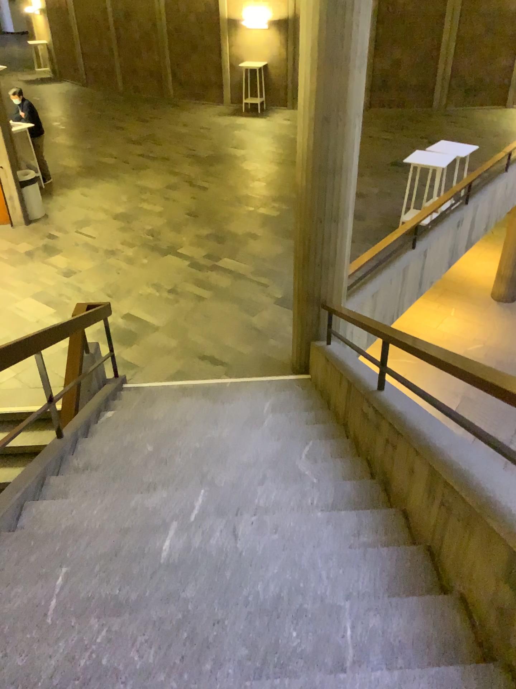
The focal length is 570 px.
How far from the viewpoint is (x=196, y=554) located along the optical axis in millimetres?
2480

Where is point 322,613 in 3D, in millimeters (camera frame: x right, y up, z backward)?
(238, -1000, -2064)

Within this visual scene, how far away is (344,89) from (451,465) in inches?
132

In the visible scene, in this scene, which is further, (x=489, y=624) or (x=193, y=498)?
(x=193, y=498)

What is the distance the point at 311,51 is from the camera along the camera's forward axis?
4.36 metres

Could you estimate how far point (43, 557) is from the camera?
252 cm

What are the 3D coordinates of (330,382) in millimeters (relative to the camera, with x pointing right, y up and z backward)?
(586, -358, -4531)

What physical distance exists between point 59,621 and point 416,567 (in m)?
1.39

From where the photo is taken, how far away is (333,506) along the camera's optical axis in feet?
9.69

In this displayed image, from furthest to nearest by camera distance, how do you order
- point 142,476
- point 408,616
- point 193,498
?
1. point 142,476
2. point 193,498
3. point 408,616

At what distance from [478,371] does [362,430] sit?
1.57 m

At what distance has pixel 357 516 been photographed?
9.26 feet

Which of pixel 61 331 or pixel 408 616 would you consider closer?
pixel 408 616

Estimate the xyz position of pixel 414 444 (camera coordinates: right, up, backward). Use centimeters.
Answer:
(72, -49, -262)

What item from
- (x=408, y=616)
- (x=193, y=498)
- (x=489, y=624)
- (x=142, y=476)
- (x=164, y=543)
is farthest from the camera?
(x=142, y=476)

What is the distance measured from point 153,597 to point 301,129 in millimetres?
3784

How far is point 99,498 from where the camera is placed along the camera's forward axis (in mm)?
3127

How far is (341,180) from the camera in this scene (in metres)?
4.79

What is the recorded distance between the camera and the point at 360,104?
15.1 ft

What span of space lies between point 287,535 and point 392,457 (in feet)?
2.27

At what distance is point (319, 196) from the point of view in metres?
4.86

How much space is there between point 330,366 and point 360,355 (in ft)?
1.21
